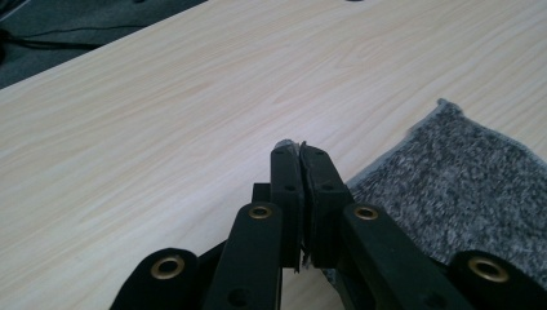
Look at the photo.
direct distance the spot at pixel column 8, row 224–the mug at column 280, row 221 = can't see any mug
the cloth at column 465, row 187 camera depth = 20.7 cm
